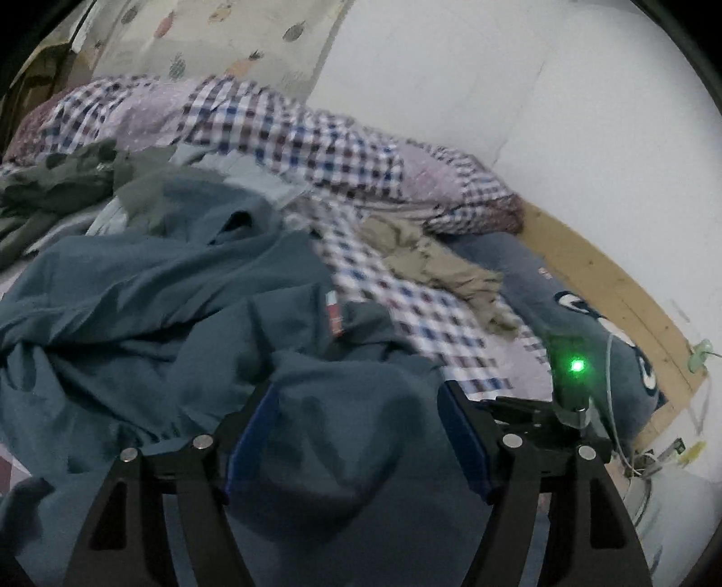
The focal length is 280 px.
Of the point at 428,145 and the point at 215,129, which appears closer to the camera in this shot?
the point at 215,129

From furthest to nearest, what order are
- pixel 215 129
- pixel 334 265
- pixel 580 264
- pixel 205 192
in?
pixel 580 264 → pixel 215 129 → pixel 334 265 → pixel 205 192

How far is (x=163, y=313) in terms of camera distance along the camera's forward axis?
0.562 feet

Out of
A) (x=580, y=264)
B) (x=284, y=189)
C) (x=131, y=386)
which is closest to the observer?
(x=131, y=386)

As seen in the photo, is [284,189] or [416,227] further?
[416,227]

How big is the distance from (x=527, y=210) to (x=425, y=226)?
623 mm

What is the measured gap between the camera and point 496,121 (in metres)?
1.10

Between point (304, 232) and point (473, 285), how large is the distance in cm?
40.6

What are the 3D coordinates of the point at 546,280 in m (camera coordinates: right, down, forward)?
(0.642, -0.109, 0.772)

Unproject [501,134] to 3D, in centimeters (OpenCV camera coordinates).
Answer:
(82.2, -100.5, 117.1)

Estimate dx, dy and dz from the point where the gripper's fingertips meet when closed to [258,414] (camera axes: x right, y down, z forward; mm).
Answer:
(-33, 0, -44)

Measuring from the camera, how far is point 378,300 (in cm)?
40.1

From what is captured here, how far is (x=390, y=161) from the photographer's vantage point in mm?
728

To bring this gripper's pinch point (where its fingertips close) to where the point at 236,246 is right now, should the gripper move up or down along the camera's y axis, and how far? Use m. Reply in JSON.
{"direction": "up", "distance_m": 0.092}

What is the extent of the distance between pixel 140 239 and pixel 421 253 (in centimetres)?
49.9

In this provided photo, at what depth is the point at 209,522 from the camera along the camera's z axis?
0.134ft

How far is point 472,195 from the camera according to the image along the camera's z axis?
85.9 cm

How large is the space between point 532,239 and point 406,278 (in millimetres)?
905

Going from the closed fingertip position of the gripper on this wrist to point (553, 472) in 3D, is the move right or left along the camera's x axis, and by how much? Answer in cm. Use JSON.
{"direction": "right", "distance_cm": 5.8}

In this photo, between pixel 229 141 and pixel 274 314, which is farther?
pixel 229 141

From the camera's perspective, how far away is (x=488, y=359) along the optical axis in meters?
0.45

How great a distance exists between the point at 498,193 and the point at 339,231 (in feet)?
2.44

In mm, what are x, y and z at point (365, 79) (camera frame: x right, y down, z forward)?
(42, -984, 866)

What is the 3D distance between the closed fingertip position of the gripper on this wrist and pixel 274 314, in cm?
7.9

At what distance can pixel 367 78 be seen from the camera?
864mm

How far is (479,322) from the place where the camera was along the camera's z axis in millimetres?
530

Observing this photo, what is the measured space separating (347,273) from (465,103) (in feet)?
4.19
